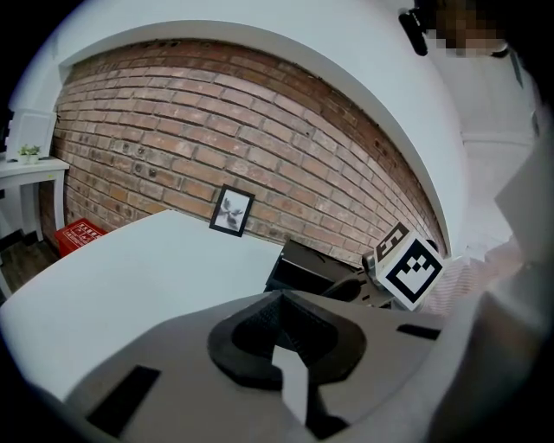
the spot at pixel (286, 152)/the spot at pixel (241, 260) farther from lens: the spot at pixel (286, 152)
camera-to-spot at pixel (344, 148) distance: 47 cm
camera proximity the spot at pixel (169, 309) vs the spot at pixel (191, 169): the spot at pixel (169, 309)
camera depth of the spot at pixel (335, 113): 42 cm
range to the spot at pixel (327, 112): 41 cm
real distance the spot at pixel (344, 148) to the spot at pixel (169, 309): 69 cm
